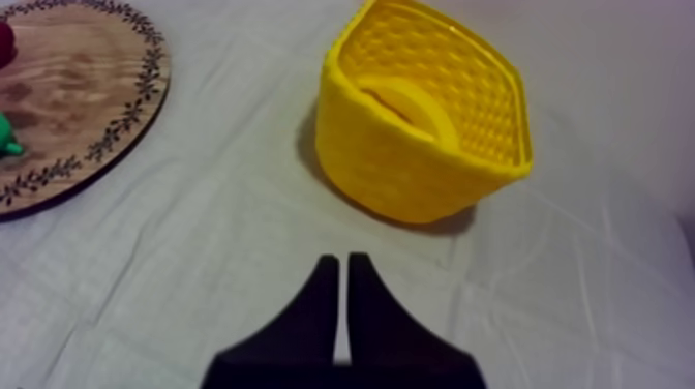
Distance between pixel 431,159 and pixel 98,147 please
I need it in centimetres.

25.0

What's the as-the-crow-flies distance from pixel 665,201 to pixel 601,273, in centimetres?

37.2

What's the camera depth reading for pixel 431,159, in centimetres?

26.2

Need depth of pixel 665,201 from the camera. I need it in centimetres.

62.0

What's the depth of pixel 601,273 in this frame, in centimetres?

42.2

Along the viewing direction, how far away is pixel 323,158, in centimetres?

32.6

